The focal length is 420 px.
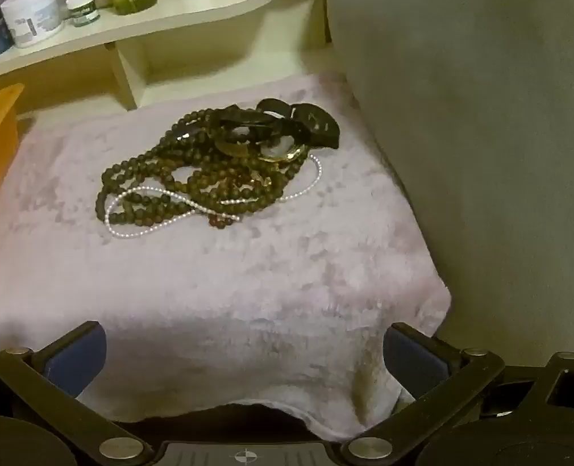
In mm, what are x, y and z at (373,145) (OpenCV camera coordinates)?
(74, -74, 351)

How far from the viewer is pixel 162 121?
403 millimetres

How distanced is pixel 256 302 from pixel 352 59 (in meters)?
0.238

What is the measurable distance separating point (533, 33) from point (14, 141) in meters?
0.475

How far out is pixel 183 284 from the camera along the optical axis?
0.278m

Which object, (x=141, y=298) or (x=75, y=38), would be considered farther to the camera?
(x=75, y=38)

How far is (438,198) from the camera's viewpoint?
28.1 centimetres

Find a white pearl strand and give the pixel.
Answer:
(156, 212)

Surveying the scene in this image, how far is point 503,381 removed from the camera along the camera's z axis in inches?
3.04

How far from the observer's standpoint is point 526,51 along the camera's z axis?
19.4 centimetres

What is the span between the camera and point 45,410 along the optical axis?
0.060 m

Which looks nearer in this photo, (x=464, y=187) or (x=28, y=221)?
(x=464, y=187)

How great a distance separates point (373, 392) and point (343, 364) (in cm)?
3.2

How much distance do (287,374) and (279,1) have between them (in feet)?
1.312

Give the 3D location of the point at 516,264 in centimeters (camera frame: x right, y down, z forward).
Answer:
(14.4, 2.0, 23.8)

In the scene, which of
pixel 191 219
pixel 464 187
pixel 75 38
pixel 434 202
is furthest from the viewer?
pixel 75 38

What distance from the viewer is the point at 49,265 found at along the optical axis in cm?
29.3

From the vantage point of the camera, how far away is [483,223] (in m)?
0.252
